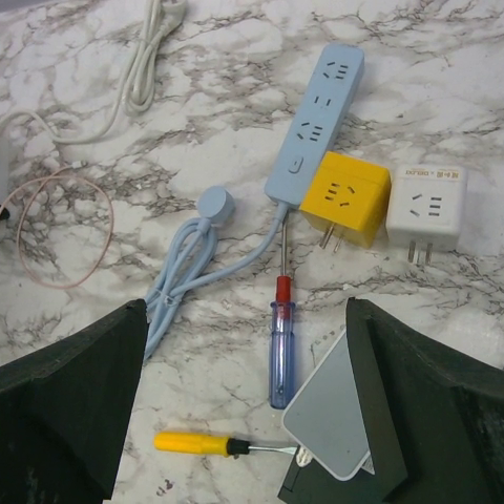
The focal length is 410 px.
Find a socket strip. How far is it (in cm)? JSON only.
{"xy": [337, 74], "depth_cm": 41.2}
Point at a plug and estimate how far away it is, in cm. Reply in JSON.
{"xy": [425, 210], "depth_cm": 32.1}
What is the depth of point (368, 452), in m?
0.303
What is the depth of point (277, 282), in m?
0.395
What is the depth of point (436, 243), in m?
0.341
